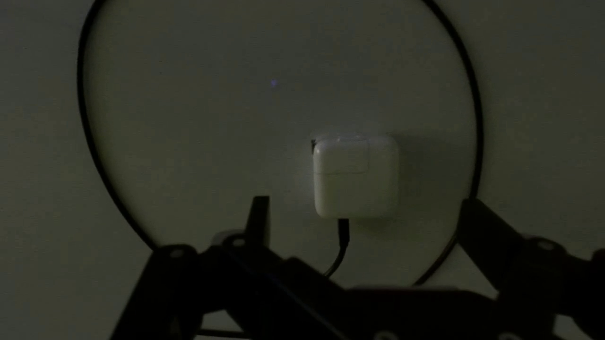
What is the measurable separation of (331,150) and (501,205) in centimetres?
11.8

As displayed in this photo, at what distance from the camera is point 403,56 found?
19.6 cm

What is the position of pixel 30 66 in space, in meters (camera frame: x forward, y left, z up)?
(0.201, 0.158, 0.061)

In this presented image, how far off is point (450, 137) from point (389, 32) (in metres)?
0.071

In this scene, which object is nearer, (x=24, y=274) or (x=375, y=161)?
(x=375, y=161)

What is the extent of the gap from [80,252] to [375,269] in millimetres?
193

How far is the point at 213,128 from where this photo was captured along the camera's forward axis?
0.681 feet

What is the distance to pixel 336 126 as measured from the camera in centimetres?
20.6

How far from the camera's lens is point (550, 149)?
20.7 centimetres

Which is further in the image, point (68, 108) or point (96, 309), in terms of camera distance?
point (96, 309)

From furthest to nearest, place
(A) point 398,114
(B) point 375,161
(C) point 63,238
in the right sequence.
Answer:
(C) point 63,238 > (A) point 398,114 > (B) point 375,161

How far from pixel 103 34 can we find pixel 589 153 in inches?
11.50

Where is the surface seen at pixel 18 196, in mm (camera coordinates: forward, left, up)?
(218, 180, -16)

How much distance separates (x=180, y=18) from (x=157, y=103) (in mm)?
50

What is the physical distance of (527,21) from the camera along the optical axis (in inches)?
7.54

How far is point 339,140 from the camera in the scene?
18.4 cm

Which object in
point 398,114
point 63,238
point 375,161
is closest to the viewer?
point 375,161

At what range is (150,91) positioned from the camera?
0.203m

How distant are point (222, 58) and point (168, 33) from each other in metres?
0.033

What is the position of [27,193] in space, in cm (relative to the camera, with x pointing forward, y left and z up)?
(21.8, 17.4, -1.4)

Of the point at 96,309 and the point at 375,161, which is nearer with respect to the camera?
the point at 375,161

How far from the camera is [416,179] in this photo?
21.3 centimetres

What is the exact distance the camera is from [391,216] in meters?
0.218
